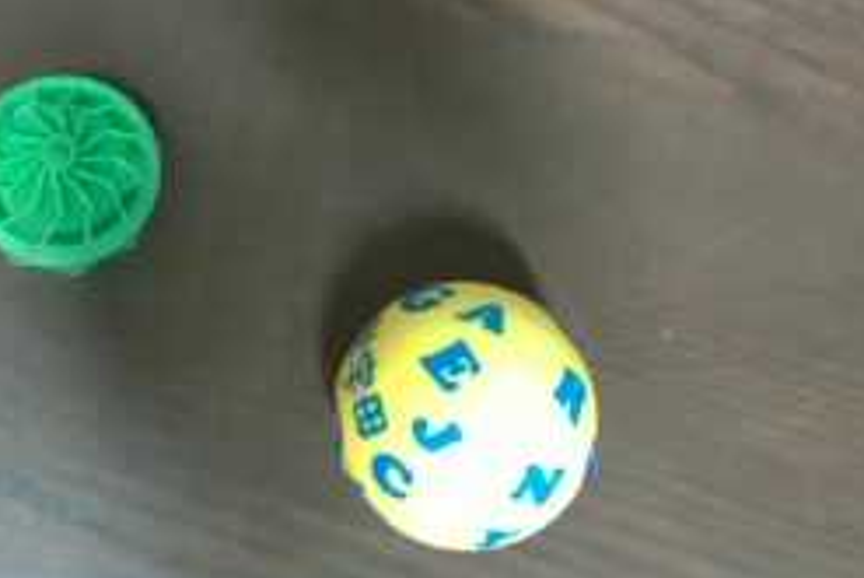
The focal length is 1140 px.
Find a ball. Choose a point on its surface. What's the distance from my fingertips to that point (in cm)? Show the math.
Where the fingertips would meet: at (319, 524), depth ≈ 9.5 cm
Ball: at (466, 383), depth ≈ 26.3 cm
Forward = object depth − fingertip depth = 26.3 − 9.5 = 16.8 cm
Right of the fingertips ≈ 3.2 cm
Down from the fingertips ≈ 2.7 cm
Straight-line distance = √(forward² + right² + down²) = √(16.8² + 3.2² + 2.7²) = 17.3 cm
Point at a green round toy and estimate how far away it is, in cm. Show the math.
Position in the image: (61, 148)
Opposite edges: (41, 269), (82, 77)
Size in pixels = √((82 − 41)² + (269 − 77)²) = 196 px
Real size ≈ 5.3 cm
Distance from the camera = focal length × real size ÷ size in pixels = 1140 × 5.3 ÷ 196 = 30.8 cm
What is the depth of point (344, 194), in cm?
34.0
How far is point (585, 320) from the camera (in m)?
0.340
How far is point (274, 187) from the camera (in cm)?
33.6
